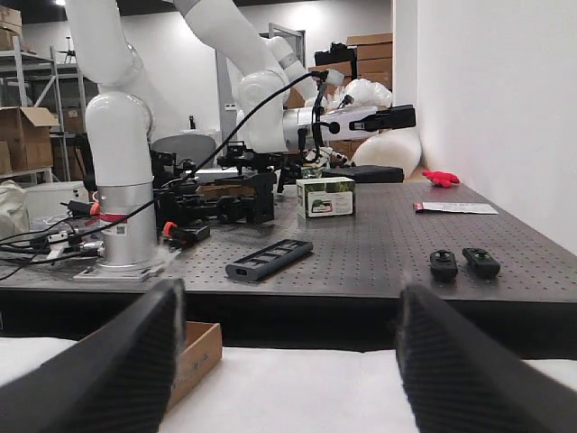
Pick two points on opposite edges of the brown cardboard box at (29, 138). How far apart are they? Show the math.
Physical size ≈ 50.1 cm
Opposite edges: (29, 107), (29, 169)
Apparent size = 169 - 107 = 62 px
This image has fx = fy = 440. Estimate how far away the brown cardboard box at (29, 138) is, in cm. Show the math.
Distance = focal length · physical size / apparent size = 440 · 50.1 / 62 = 355.5 cm
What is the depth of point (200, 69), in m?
6.489
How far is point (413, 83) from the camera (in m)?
3.180
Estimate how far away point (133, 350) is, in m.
0.086
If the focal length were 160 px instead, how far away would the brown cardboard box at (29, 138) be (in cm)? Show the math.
Distance = focal length · physical size / apparent size = 160 · 50.1 / 62 = 129.3 cm
